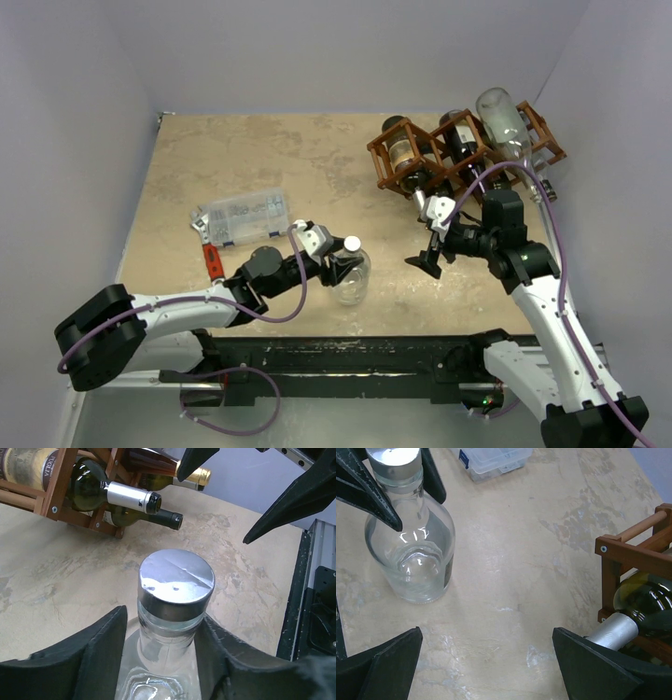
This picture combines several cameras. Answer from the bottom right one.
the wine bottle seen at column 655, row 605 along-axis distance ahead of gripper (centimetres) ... 6.0
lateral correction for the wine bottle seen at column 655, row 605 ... right
